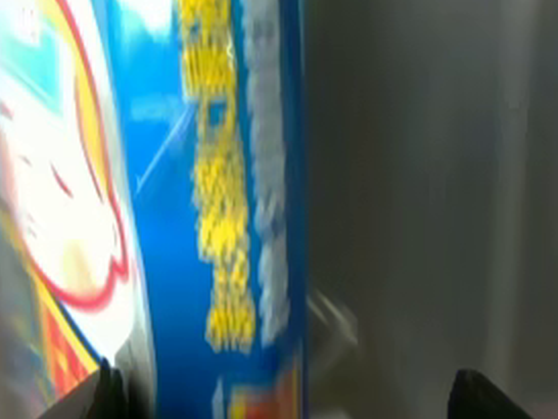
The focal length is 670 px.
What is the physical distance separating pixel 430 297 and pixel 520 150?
0.06 metres

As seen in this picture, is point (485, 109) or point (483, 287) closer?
point (485, 109)

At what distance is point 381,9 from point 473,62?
33 millimetres

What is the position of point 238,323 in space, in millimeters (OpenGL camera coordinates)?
(-5, -14, -84)

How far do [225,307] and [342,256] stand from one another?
12.3 cm

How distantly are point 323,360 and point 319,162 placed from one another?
0.07 metres

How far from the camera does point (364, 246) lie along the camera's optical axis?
20.4 centimetres

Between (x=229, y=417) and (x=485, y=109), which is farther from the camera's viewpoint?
(x=485, y=109)

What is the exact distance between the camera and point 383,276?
0.21m

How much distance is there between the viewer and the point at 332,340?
0.21 meters

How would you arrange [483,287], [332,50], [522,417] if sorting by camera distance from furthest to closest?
1. [483,287]
2. [332,50]
3. [522,417]

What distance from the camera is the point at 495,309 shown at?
0.23 meters

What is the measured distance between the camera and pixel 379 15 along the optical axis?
179 mm

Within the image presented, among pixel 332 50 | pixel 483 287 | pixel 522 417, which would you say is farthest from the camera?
pixel 483 287

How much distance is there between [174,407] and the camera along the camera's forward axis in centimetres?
8.7

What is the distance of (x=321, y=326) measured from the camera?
21.1 cm

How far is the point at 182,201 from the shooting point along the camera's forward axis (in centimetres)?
8.0

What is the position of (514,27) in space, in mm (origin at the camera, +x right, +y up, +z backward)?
(69, 53, -191)

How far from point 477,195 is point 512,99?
3.1 cm

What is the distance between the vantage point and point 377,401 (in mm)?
228

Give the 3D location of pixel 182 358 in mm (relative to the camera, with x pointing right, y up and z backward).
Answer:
(-12, -19, -86)

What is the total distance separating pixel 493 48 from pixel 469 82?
0.040ft
